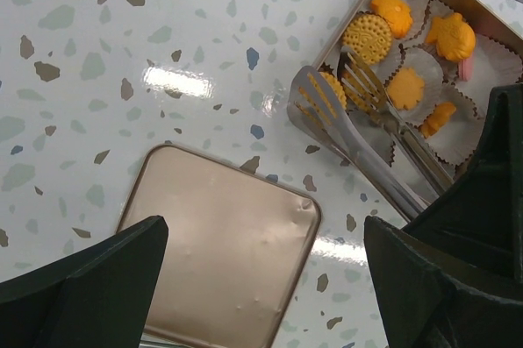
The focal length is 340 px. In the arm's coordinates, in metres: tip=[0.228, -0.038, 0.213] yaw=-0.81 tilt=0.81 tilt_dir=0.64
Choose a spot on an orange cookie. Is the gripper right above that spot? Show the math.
Orange cookie: at (404, 89)
Going straight down, the gripper lands at: (247, 183)
Offset right in the picture ≈ 0.160 m
Offset up in the picture ≈ 0.095 m
Picture right, in the arm's axes = (cos(yaw), sin(yaw)) = (cos(-0.81), sin(-0.81)) = (0.689, -0.724)
Picture up, in the arm's axes = (-sin(yaw), cos(yaw)) = (0.724, 0.689)
Move = offset right · picture right + offset up · picture up = 0.160 · (0.689, -0.724) + 0.095 · (0.724, 0.689) = (0.179, -0.050) m
New position = tip + move = (0.228, -0.038) + (0.179, -0.050) = (0.407, -0.088) m
Distance to move = √(0.179² + (-0.050)²) = 0.186 m
Lined up (within 0.02 m)? 0.186 ≥ 0.02, so no
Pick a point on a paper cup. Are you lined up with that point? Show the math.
Paper cup: at (497, 67)
Going straight down, the gripper lands at: (247, 183)
Offset right in the picture ≈ 0.259 m
Offset up in the picture ≈ 0.122 m
Picture right, in the arm's axes = (cos(yaw), sin(yaw)) = (cos(-0.81), sin(-0.81)) = (0.689, -0.724)
Picture up, in the arm's axes = (-sin(yaw), cos(yaw)) = (0.724, 0.689)
Move = offset right · picture right + offset up · picture up = 0.259 · (0.689, -0.724) + 0.122 · (0.724, 0.689) = (0.267, -0.103) m
New position = tip + move = (0.228, -0.038) + (0.267, -0.103) = (0.495, -0.141) m
Distance to move = √(0.267² + (-0.103)²) = 0.286 m
Lined up (within 0.02 m)? 0.286 ≥ 0.02, so no
